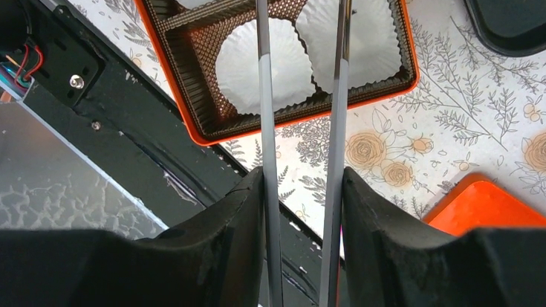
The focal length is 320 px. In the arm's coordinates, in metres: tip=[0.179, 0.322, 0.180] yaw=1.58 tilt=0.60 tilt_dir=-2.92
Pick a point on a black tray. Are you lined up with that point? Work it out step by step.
Black tray: pixel (529, 13)
Going straight down, the gripper lands at: (326, 113)
Error right in the picture: about 0.165 m
Error up in the picture: about 0.078 m
Picture right, in the arm's axes = (cos(yaw), sin(yaw)) = (cos(1.58), sin(1.58)) = (-0.009, 1.000)
Picture up, in the arm's axes = (-sin(yaw), cos(yaw)) = (-1.000, -0.009)
Move = error right * picture right + error up * picture up = 0.165 * (-0.009, 1.000) + 0.078 * (-1.000, -0.009) = (-0.079, 0.164) m
New position = tip + move = (0.179, 0.322) + (-0.079, 0.164) = (0.100, 0.486) m
Distance to move = sqrt((-0.079)^2 + 0.164^2) = 0.182 m
Lined up (within 0.02 m)? 0.182 >= 0.02, so no
